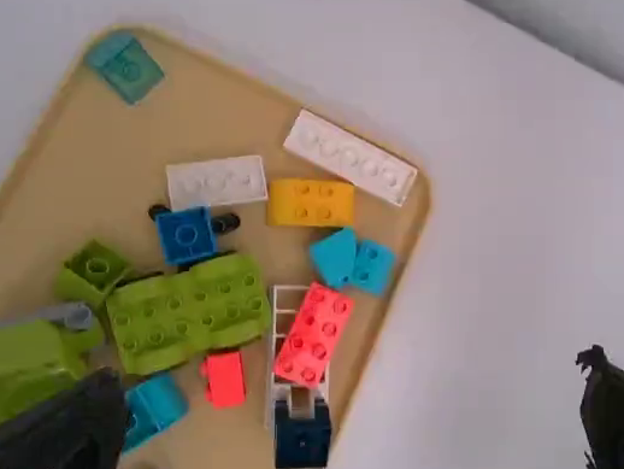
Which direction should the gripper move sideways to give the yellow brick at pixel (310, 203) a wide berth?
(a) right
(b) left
a

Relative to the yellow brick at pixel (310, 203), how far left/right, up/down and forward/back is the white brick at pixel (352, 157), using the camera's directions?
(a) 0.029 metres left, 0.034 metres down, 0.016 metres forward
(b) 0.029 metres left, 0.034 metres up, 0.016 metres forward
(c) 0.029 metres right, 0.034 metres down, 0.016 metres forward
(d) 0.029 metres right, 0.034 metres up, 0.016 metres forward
d

